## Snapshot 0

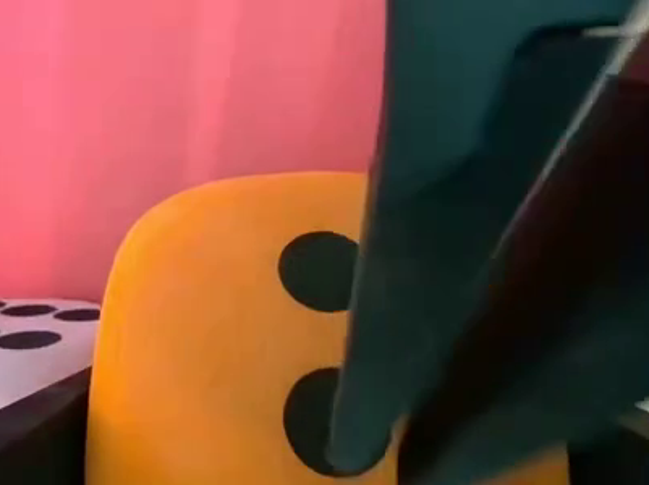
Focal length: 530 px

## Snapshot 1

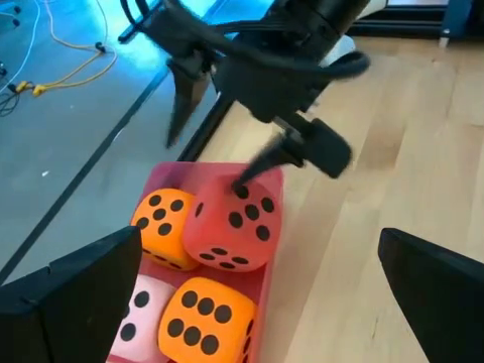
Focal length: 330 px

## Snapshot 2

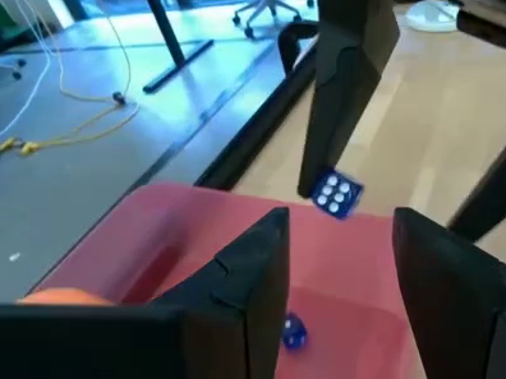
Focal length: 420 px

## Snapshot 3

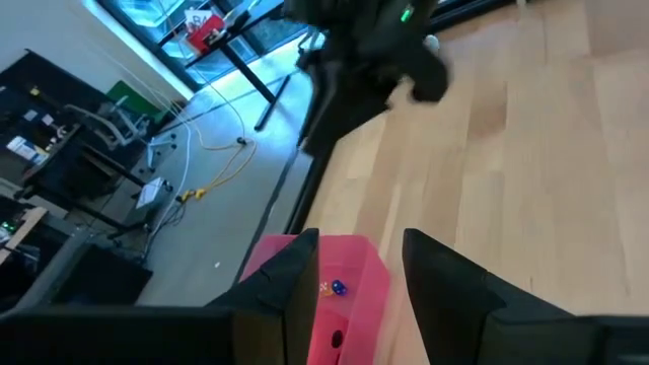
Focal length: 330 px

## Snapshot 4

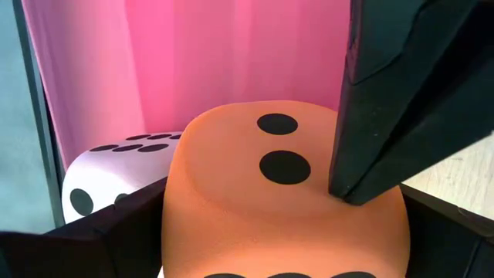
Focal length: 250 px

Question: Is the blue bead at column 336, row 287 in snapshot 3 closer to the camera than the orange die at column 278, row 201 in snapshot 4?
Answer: nope

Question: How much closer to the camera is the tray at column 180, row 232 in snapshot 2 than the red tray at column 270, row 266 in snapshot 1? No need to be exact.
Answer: 11 centimetres

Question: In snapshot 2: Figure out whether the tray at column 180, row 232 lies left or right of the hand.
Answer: left

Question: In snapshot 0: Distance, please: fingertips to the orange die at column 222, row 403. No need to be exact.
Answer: 3 centimetres

